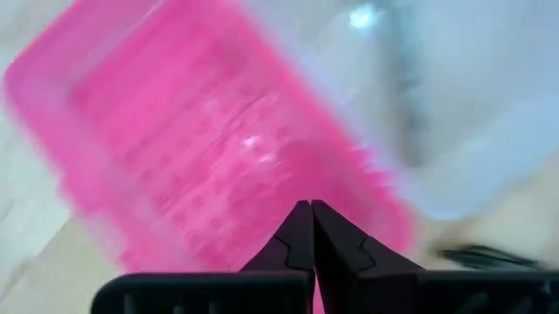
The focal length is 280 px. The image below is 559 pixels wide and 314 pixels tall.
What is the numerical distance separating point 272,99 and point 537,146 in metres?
0.161

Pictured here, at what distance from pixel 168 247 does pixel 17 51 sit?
0.167 m

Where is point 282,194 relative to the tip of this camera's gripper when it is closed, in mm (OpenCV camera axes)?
(-10, 2, 66)

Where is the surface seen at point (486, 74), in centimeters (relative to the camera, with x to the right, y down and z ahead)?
(12.2, -5.1, 16.7)

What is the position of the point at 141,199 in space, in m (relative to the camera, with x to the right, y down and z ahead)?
(-0.090, 0.025, 0.181)

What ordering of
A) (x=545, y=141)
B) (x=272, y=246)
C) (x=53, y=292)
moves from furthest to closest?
(x=53, y=292) → (x=545, y=141) → (x=272, y=246)

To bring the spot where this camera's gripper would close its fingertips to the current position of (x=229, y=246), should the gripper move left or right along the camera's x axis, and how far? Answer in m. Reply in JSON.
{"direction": "left", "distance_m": 0.043}

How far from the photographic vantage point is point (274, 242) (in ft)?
0.236

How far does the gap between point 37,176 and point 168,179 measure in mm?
94

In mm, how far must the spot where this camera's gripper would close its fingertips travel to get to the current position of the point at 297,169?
66

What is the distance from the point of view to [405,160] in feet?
0.563

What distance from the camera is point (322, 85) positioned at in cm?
17.2

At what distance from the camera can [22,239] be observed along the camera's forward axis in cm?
19.3

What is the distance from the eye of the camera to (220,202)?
0.179m

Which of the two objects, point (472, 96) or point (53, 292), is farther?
point (53, 292)

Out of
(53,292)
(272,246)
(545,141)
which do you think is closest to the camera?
(272,246)

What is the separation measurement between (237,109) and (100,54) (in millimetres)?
97

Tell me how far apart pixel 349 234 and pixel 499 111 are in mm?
152

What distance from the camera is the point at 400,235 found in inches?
6.81

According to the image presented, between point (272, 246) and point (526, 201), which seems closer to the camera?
point (272, 246)

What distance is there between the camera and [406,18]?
168mm

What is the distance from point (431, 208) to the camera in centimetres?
17.2

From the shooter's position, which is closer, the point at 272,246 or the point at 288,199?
the point at 272,246

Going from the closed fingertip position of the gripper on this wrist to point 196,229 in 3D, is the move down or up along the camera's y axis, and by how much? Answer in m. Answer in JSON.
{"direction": "down", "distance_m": 0.025}

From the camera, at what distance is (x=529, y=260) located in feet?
0.549

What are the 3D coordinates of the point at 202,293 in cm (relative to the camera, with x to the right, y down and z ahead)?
(-1.0, 1.7, 3.6)

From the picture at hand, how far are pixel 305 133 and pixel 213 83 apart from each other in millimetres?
65
